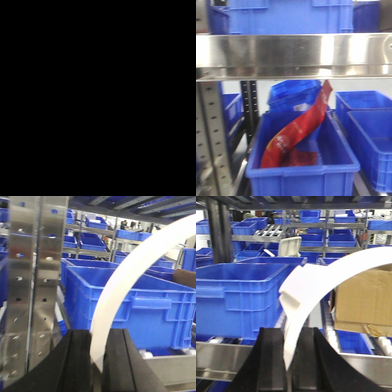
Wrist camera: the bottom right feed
The z-distance from the camera to the point at column 370, row 265 is 10.2 cm.
The point at column 287, row 249 and the point at column 210, row 206 sit about 152.0 cm from each other.
The depth offset of the point at column 339, row 326 relative to the pipe at column 362, row 261 is 52.5 cm.
In camera coordinates, the point at column 210, row 206 has a depth of 88.9 cm.
